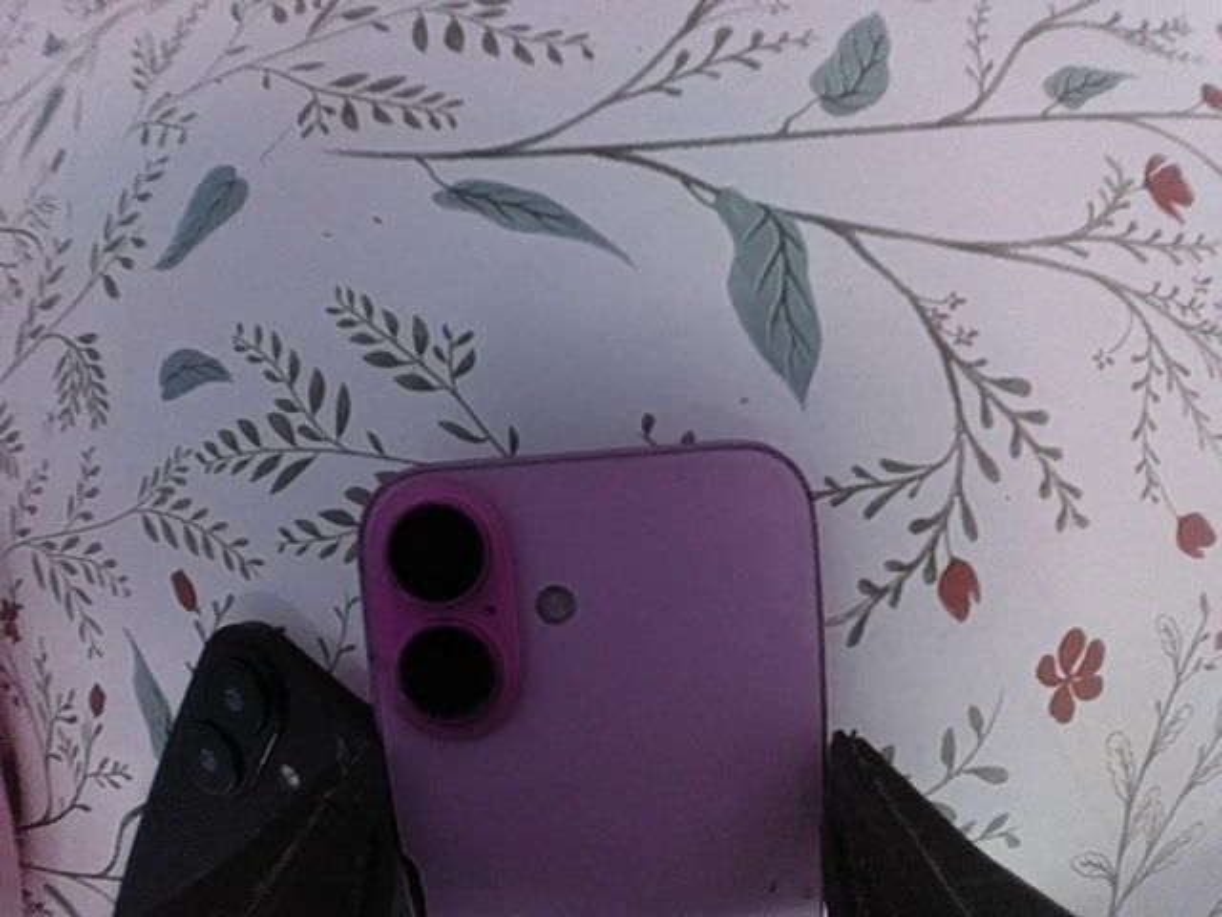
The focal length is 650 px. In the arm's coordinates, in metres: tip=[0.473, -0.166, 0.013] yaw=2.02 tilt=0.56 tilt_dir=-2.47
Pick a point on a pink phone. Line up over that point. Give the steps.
Pink phone: at (596, 631)
Going straight down, the gripper lands at: (607, 778)
Gap right in the picture ≈ -0.001 m
Gap up in the picture ≈ 0.025 m
Picture right, in the arm's axes = (cos(yaw), sin(yaw)) = (cos(2.02), sin(2.02)) = (-0.434, 0.901)
Picture up, in the arm's axes = (-sin(yaw), cos(yaw)) = (-0.901, -0.434)
Move = gap right × picture right + gap up × picture up = -0.001 × (-0.434, 0.901) + 0.025 × (-0.901, -0.434) = (-0.022, -0.012) m
Goal = tip + move = (0.473, -0.166) + (-0.022, -0.012) = (0.451, -0.178) m
Length of the move = √((-0.022)² + (-0.012)²) = 0.025 m
Lined up to begin with (within 0.02 m)? 0.025 ≥ 0.02, so no
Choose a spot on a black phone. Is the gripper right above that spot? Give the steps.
Black phone: at (243, 810)
Going straight down, the gripper lands at: (607, 778)
Gap right in the picture ≈ -0.078 m
Gap up in the picture ≈ -0.022 m
Picture right, in the arm's axes = (cos(yaw), sin(yaw)) = (cos(2.02), sin(2.02)) = (-0.434, 0.901)
Picture up, in the arm's axes = (-sin(yaw), cos(yaw)) = (-0.901, -0.434)
Move = gap right × picture right + gap up × picture up = -0.078 × (-0.434, 0.901) + (-0.022) × (-0.901, -0.434) = (0.054, -0.061) m
Goal = tip + move = (0.473, -0.166) + (0.054, -0.061) = (0.527, -0.227) m
Length of the move = √(0.054² + (-0.061)²) = 0.081 m
Lined up (within 0.02 m)? 0.081 ≥ 0.02, so no
